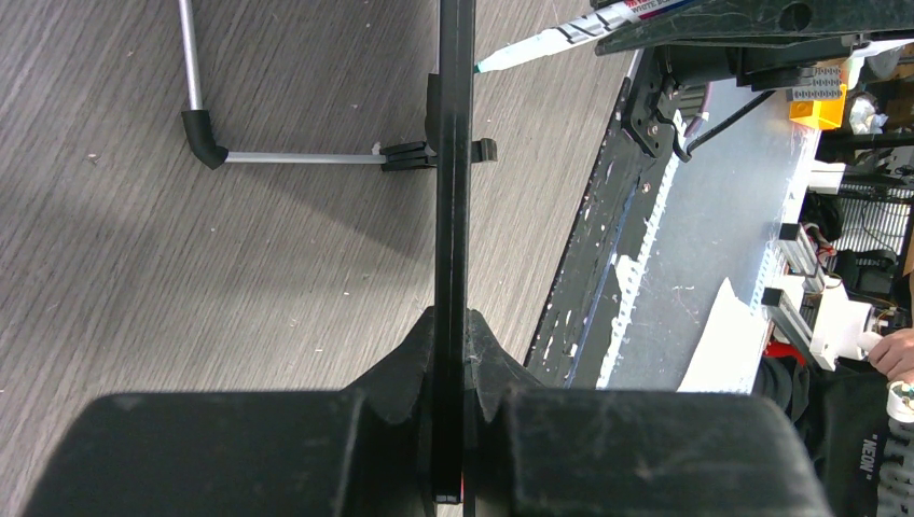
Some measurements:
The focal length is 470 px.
Prompt: How far are the tips of the gripper jaws from the thin metal rod @ <302, 158>?
Response: 13.8 centimetres

